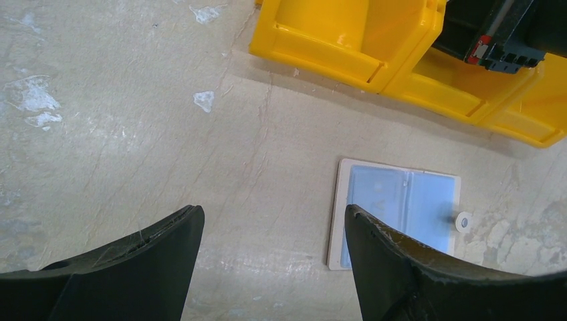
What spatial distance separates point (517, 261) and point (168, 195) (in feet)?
1.387

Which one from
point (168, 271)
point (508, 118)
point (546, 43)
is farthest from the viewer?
point (508, 118)

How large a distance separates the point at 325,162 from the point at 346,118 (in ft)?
0.159

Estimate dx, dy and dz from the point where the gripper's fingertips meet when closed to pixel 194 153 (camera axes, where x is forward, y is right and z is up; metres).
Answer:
(0.079, -0.066, 0.033)

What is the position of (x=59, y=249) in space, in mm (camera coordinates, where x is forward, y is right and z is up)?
(197, -159, -60)

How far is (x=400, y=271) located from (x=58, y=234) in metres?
0.225

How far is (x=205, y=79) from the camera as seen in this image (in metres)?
0.230

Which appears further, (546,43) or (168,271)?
(546,43)

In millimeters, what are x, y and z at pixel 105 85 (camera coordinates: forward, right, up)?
(206, -132, 56)

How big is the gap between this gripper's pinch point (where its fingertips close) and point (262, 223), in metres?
0.104

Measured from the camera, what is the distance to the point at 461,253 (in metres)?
0.328

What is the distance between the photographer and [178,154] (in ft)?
0.733

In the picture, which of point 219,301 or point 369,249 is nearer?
point 369,249

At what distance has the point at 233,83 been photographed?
23.8cm

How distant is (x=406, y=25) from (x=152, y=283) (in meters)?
0.239

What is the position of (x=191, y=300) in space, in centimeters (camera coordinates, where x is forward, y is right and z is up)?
(22.8, -7.7, -11.0)

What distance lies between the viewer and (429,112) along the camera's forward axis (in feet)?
1.018

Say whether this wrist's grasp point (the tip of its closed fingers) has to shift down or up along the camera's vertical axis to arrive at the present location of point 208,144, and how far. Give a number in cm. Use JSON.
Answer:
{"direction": "up", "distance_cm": 4.0}

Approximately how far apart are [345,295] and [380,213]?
0.087 metres

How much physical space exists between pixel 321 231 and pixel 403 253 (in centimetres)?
18.7

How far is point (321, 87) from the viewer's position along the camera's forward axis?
0.871ft

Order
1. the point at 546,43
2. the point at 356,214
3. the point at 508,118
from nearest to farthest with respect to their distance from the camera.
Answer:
1. the point at 356,214
2. the point at 546,43
3. the point at 508,118

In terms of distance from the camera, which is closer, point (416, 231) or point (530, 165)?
point (416, 231)

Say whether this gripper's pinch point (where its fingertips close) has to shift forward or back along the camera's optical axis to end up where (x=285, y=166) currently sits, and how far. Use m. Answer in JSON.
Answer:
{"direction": "forward", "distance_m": 0.106}

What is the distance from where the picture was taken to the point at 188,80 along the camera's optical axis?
0.226 metres

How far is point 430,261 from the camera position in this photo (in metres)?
0.076

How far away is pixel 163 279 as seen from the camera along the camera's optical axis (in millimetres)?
100
